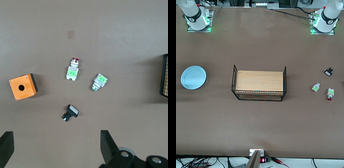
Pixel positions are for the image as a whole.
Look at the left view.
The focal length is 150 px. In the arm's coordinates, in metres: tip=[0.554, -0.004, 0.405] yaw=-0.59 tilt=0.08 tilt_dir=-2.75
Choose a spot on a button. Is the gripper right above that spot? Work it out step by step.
Button: pixel (72, 69)
Going straight down, the gripper lands at: (69, 79)
Error right in the picture ≈ 0.014 m
Error up in the picture ≈ 0.036 m
Picture right, in the arm's axes = (cos(yaw), sin(yaw)) = (cos(-0.59), sin(-0.59)) = (0.831, -0.556)
Picture up, in the arm's axes = (-sin(yaw), cos(yaw)) = (0.556, 0.831)
Move = error right × picture right + error up × picture up = 0.014 × (0.831, -0.556) + 0.036 × (0.556, 0.831) = (0.032, 0.022) m
Target = tip + move = (0.554, -0.004) + (0.032, 0.022) = (0.586, 0.018) m
Distance to move = √(0.032² + 0.022²) = 0.039 m
Lined up (within 0.02 m)? 0.039 ≥ 0.02, so no
